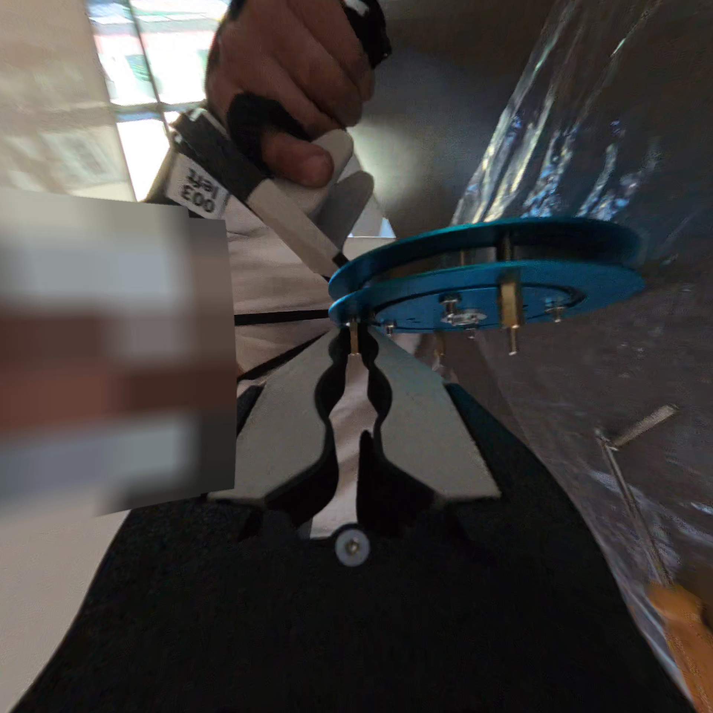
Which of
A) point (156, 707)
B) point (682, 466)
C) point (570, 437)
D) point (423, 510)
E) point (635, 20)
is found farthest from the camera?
point (570, 437)

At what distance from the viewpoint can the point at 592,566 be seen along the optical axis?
52 mm

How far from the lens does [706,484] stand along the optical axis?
0.119 meters

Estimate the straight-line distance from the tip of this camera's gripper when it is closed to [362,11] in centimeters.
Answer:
17.6

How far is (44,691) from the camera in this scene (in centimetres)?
4.1

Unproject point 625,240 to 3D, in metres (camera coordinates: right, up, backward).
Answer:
(0.080, 0.034, -0.089)

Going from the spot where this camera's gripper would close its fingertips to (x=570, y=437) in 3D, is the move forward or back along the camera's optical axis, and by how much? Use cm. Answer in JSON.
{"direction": "forward", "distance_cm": 2.3}

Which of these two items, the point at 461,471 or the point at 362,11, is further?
the point at 362,11

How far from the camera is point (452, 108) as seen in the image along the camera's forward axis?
18.6cm

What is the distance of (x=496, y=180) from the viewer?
0.562ft

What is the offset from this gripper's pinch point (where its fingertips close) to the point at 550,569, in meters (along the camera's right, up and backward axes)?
(0.035, -0.052, 0.100)

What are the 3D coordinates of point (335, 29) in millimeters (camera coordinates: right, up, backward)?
(-11, 166, -151)

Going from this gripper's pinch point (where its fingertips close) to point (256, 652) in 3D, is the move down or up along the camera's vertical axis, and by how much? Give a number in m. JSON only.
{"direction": "down", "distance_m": 0.055}

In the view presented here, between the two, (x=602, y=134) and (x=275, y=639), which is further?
(x=602, y=134)

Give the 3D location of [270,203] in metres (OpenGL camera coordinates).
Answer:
(-0.039, 0.070, -0.138)

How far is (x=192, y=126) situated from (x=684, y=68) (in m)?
0.193

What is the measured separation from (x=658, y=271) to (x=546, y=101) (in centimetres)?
8.9

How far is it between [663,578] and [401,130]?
324 mm

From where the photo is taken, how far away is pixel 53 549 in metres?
0.895

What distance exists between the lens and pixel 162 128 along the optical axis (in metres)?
2.379

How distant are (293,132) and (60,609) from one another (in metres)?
1.383

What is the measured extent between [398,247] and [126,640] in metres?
0.100

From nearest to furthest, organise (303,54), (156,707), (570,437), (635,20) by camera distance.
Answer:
1. (156,707)
2. (635,20)
3. (303,54)
4. (570,437)

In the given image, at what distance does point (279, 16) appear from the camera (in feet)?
0.480

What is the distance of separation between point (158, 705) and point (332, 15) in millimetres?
243

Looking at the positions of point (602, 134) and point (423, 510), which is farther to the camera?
point (602, 134)

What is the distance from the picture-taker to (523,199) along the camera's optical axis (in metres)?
0.158
